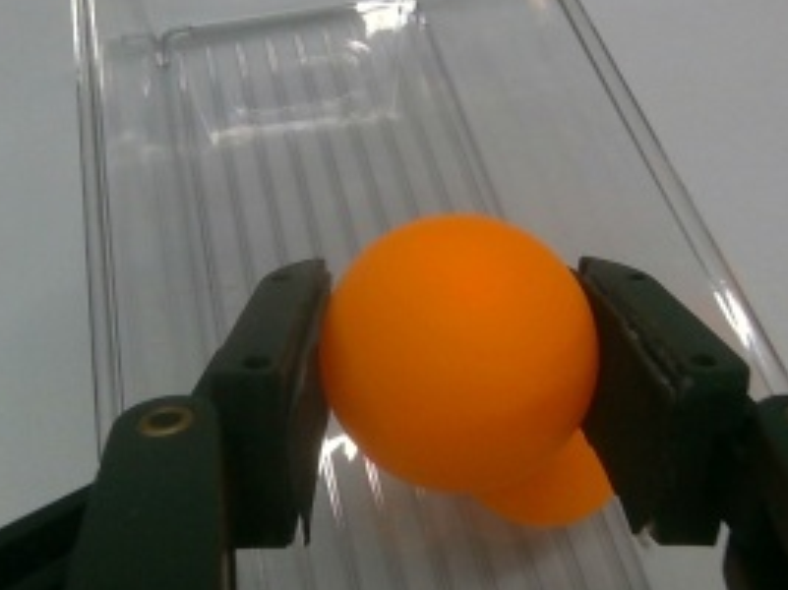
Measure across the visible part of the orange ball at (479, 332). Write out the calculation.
Real size: about 3.3 cm
Opposite edges: (363, 449), (555, 257)
Apparent size = sqrt((555 - 363)^2 + (449 - 257)^2) = 272 px
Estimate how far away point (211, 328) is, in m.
0.173
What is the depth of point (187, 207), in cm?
19.0
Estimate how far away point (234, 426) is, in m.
0.073
